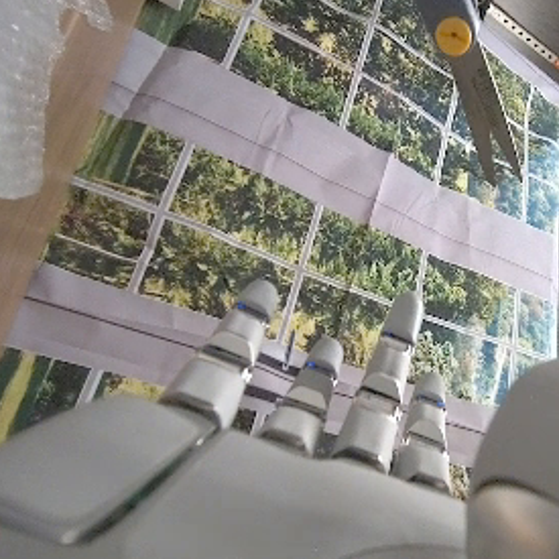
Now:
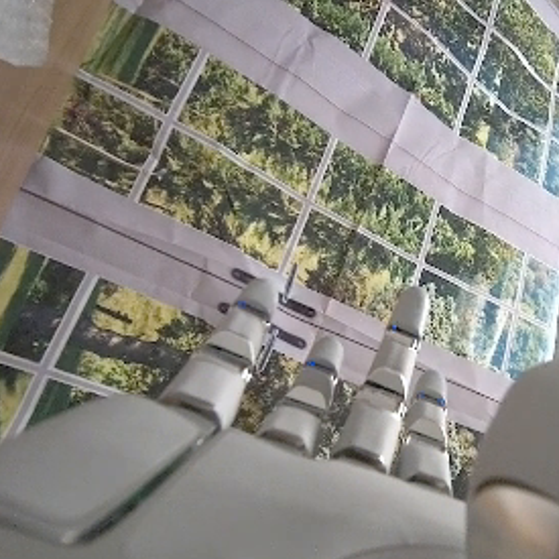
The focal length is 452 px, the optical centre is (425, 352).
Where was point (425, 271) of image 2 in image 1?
[421, 320]
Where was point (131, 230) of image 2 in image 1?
[132, 322]
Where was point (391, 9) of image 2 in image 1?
[362, 78]
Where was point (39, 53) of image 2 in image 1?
[35, 183]
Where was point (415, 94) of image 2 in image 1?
[393, 153]
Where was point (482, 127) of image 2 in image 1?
[461, 174]
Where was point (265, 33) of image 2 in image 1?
[245, 118]
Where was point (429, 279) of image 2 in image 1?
[425, 327]
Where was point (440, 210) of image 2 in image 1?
[428, 259]
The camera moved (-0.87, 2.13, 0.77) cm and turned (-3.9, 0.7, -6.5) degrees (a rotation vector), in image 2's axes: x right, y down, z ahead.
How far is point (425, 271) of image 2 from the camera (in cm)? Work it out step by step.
Same point in image 1: (421, 320)
Lens distortion: small, but non-square pixels can throw off triangulation
Depth ~ 76.1 cm
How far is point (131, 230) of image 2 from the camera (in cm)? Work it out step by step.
Same point in image 1: (132, 322)
Lens distortion: small, but non-square pixels can throw off triangulation
Depth ~ 56.7 cm
